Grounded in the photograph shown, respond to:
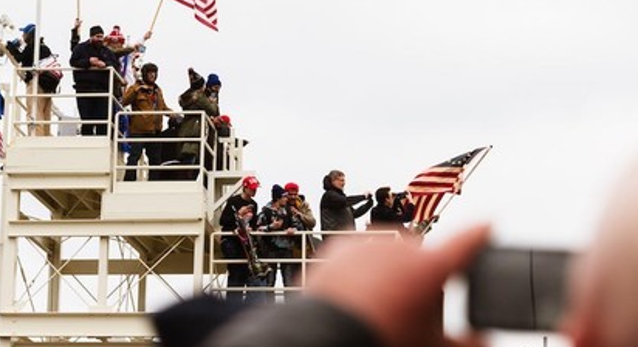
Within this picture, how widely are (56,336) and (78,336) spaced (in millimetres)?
321

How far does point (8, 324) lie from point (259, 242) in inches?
139

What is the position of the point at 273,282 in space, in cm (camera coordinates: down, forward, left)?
(148, 2469, 62)

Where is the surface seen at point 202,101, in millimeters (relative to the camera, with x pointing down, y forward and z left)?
(-1009, 25699, 1639)

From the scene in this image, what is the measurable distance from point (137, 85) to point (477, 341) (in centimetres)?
2447

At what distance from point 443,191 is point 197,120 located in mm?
3600

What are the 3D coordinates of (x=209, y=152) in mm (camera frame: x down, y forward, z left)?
(-295, 25898, 1544)

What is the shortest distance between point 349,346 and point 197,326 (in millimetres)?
167

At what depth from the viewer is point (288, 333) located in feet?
3.90

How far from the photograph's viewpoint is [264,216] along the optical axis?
24750 mm

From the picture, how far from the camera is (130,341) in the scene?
24.1m

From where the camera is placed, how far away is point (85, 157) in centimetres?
2504

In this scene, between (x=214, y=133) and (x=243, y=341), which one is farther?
(x=214, y=133)

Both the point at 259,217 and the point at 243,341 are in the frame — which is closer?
the point at 243,341

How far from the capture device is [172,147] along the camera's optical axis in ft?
84.0

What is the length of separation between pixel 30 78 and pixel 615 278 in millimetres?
24867

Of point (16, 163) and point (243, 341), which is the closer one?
point (243, 341)

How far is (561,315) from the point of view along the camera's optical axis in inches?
50.3

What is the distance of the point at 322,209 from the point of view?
963 inches

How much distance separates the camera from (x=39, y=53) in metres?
25.5

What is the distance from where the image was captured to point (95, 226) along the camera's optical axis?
24.8 metres
